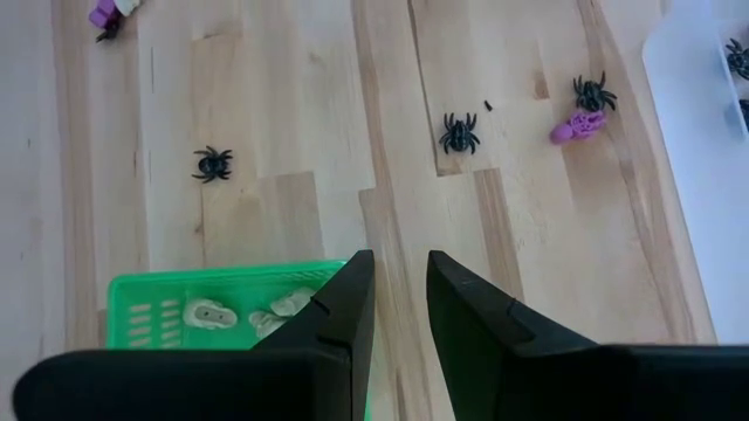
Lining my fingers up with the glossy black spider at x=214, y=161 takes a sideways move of 12.7 centimetres left.
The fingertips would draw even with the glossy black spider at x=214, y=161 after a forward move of 18.2 centimetres.
